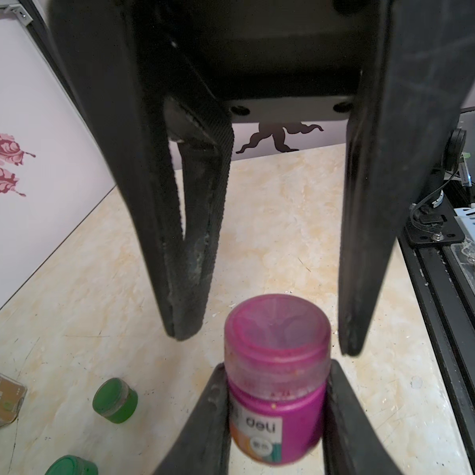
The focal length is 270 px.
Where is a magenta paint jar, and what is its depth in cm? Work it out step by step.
Location: (275, 327)
Endpoints: (227, 379), (325, 379)
Size in pixels = 325 - 227 = 98 px
Real size ≈ 2.9 cm
Depth = focal length × real size / size in pixels = 270 × 2.9 / 98 = 8.0 cm
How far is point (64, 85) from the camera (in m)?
0.685
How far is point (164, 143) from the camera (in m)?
0.066
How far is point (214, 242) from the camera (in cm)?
9.9
